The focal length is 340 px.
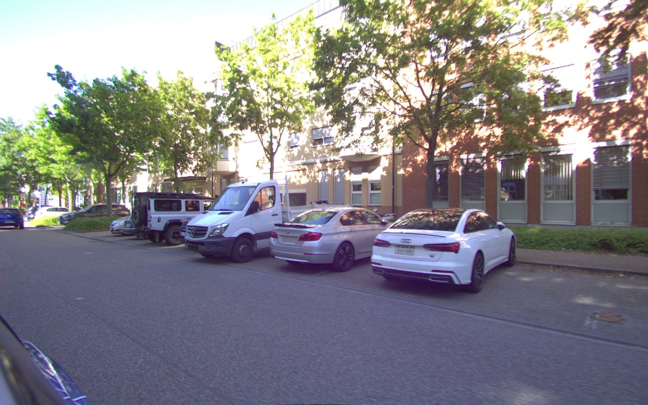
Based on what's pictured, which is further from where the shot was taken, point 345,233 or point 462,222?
point 345,233

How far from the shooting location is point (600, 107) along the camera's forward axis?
1353 centimetres

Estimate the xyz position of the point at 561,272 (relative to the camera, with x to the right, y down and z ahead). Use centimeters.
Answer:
(542, 155, 752)

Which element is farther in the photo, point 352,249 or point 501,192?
point 501,192

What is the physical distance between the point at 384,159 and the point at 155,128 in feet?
46.8

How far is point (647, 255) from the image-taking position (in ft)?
28.5

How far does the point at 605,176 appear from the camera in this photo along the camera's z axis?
44.4ft

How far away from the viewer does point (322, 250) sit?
24.3 feet

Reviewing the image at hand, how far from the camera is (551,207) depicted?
48.4 ft

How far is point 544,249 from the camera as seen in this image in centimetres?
1018

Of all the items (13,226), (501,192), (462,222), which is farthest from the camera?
(13,226)

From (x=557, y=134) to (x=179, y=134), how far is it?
24.2 metres

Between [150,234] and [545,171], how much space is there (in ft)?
55.9

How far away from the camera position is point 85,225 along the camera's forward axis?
20.4 metres

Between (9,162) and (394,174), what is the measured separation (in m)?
44.9

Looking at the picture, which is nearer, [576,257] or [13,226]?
[576,257]

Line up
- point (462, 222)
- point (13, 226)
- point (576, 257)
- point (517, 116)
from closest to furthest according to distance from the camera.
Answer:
point (462, 222) < point (576, 257) < point (517, 116) < point (13, 226)

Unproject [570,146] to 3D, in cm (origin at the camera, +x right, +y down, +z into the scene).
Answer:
(1064, -226, 1421)

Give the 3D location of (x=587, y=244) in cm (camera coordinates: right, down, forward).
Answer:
(775, 121, 971)

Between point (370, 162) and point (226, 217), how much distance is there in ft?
43.3

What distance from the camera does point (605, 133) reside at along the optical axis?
13.4 metres

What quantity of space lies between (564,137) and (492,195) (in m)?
3.63

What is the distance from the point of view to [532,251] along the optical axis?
9.78 metres
